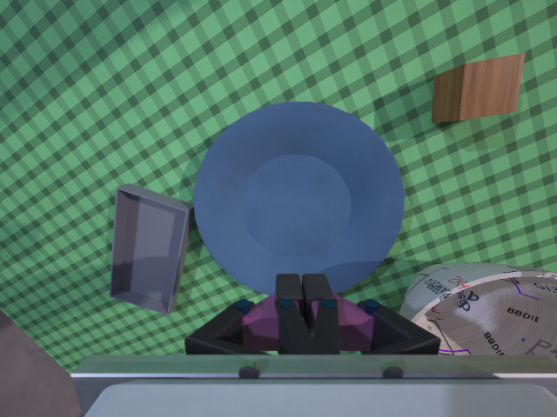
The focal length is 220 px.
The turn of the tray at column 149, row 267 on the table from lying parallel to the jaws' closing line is 72°.
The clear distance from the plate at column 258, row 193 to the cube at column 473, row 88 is 3.7 centimeters.
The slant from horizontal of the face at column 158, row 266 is 0°.
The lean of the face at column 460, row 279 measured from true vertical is 20°.
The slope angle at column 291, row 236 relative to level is 0°.
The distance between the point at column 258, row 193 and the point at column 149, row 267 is 14.3 centimeters.
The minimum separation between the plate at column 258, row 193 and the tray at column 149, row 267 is 0.7 centimeters.
